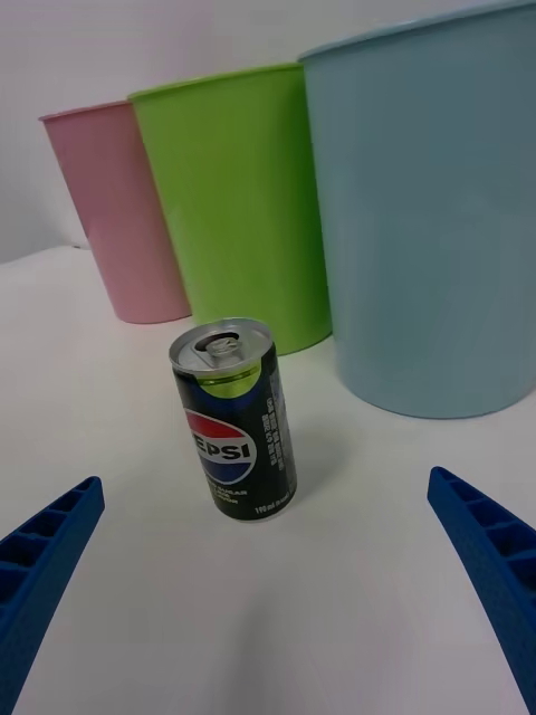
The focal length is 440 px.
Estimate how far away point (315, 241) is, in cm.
36.8
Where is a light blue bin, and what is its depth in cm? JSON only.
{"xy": [430, 223], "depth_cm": 23.8}
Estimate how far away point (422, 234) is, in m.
0.243
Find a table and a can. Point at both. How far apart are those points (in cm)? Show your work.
Table: at (279, 627), depth: about 19.6 cm
Can: at (233, 415), depth: about 20.8 cm
Difference in the image plane: about 9.7 cm
Depth difference = 20.8 - 19.6 = 1.2 cm
Straight-line distance = sqrt(difference in the image plane^2 + depth difference^2) = sqrt(9.7^2 + 1.2^2) = 9.8 cm
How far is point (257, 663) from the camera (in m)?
0.185
